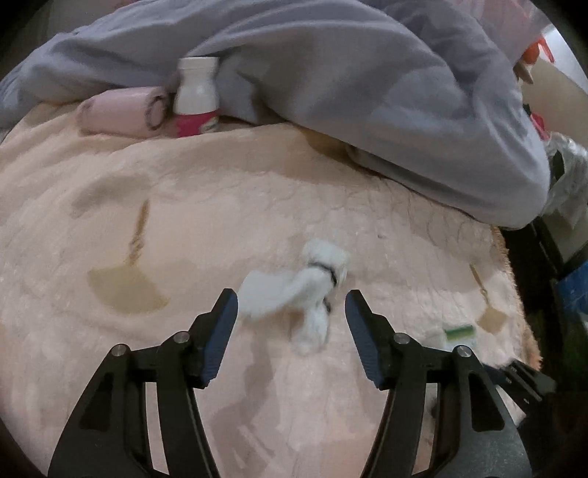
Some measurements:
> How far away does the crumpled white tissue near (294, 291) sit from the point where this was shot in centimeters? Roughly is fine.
15 centimeters.
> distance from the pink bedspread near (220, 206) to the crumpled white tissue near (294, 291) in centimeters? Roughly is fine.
10 centimeters.
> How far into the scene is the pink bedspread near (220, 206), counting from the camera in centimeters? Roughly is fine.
20 centimeters.
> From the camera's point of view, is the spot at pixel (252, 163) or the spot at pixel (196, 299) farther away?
The spot at pixel (252, 163).
